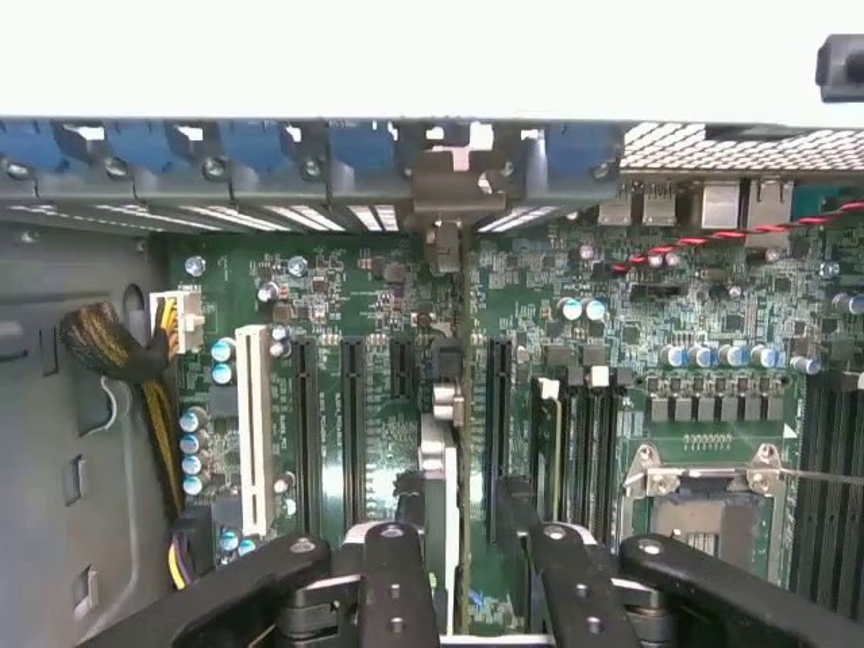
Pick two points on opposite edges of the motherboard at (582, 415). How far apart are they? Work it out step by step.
Real size ≈ 27.0 cm
Endpoints: (181, 445), (806, 399)
Size in pixels = √((806 - 181)² + (445 - 399)²) = 627 px
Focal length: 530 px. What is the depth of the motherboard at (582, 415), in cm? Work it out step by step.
Distance from the camera = focal length · real size / size in pixels = 530 · 27.0 / 627 = 22.8 cm
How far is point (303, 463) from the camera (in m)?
0.23
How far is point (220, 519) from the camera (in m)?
0.23
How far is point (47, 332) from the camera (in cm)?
15.3
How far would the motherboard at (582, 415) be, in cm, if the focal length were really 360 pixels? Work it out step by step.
Distance from the camera = focal length · real size / size in pixels = 360 · 27.0 / 627 = 15.5 cm
